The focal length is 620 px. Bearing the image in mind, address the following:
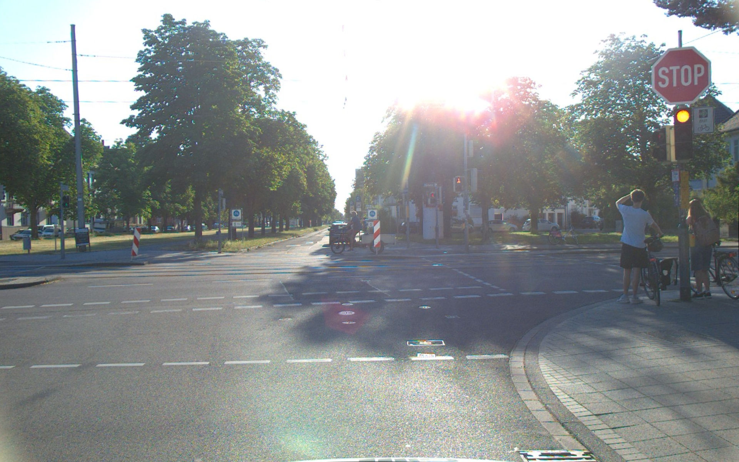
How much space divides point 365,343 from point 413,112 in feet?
124

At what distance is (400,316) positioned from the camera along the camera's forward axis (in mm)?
10093

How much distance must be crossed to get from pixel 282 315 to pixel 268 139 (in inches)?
1428

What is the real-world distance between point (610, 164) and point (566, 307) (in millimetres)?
25304

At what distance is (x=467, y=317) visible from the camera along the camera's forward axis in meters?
9.96

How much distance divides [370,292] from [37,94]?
67.2 m

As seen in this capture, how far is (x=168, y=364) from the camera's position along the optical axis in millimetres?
6920

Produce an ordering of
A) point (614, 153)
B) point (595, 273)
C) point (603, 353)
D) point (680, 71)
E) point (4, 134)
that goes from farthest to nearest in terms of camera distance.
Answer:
point (4, 134) → point (614, 153) → point (595, 273) → point (680, 71) → point (603, 353)

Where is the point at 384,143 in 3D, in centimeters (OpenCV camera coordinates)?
(72, -649, 5072)

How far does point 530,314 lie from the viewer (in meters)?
10.2

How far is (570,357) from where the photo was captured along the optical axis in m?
6.95

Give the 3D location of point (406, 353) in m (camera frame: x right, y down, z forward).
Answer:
(0.37, 1.43, 7.37)

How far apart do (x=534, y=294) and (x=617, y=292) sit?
70.3 inches

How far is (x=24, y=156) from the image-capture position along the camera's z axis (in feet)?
187

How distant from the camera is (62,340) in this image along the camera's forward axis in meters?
8.37

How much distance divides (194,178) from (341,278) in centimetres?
2250

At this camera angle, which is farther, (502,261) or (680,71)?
(502,261)

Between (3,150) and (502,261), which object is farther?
(3,150)

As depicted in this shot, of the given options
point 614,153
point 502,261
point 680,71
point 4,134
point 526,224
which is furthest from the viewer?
point 526,224

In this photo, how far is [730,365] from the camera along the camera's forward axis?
601cm

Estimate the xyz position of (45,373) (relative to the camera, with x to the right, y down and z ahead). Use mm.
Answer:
(-3441, 1448, 6474)

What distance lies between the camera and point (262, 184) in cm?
5976

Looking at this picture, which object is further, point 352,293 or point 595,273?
point 595,273
